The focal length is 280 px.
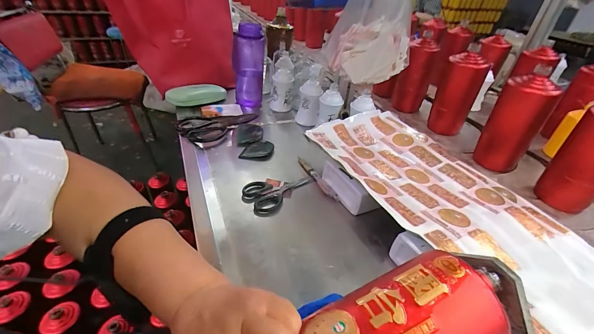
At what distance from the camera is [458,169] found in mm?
490

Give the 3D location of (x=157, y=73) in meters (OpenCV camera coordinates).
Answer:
(-0.357, -0.240, 0.717)

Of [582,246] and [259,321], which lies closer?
[259,321]

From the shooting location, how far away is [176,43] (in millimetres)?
668

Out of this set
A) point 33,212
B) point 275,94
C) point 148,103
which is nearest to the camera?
point 33,212

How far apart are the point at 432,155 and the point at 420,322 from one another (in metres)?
0.390

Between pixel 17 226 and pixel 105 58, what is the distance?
2.539 meters

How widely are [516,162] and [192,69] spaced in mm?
768

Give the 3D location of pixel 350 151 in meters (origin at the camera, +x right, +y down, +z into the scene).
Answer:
(0.101, -0.030, 0.527)

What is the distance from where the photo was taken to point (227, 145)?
588 mm

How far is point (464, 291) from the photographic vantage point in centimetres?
20.2

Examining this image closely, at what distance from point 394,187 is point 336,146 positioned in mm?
136

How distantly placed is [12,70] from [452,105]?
1.457 m

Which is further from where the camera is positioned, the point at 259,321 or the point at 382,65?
the point at 382,65

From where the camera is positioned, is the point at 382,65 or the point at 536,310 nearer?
the point at 536,310

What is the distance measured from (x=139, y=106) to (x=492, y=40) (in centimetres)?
163.9

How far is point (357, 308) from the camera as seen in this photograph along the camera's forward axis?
0.210 meters

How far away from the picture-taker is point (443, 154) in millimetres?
523

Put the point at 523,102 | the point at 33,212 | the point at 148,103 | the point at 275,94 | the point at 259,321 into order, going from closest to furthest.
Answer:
the point at 259,321 → the point at 33,212 → the point at 523,102 → the point at 275,94 → the point at 148,103

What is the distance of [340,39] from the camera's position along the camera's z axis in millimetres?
533

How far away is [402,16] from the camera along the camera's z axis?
525 mm

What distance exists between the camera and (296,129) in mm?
684

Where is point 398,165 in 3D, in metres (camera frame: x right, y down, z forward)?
(0.181, -0.003, 0.502)
